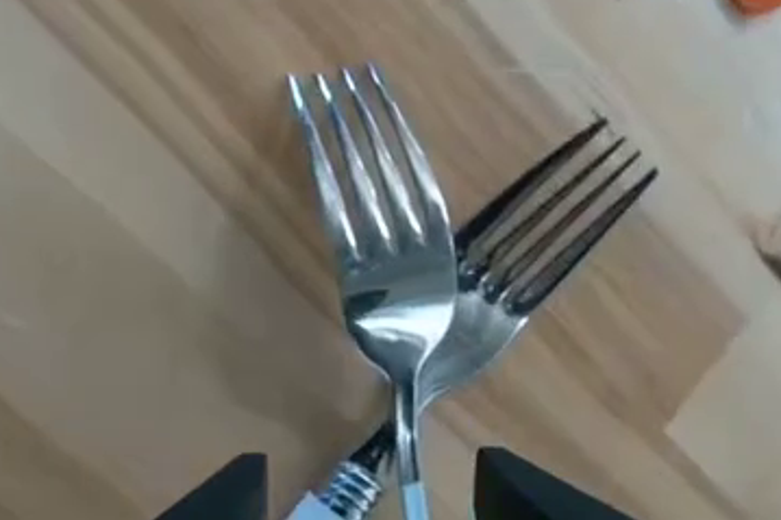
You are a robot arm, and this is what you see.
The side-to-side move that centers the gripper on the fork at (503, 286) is 2.9 centimetres to the right.
